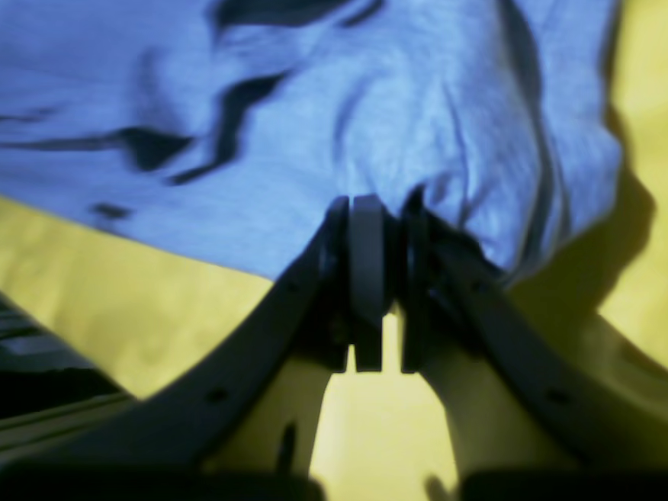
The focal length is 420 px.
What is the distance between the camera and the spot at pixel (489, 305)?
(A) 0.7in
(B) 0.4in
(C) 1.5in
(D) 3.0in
(D) 3.0in
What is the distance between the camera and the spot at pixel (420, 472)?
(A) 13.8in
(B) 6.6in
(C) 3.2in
(B) 6.6in
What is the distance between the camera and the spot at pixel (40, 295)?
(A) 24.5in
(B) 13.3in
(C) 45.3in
(B) 13.3in
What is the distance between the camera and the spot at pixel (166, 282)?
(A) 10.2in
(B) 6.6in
(A) 10.2in
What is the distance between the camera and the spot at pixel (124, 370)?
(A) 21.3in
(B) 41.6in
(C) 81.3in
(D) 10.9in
(D) 10.9in
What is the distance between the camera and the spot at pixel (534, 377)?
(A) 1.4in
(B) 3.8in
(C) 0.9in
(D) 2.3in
(D) 2.3in
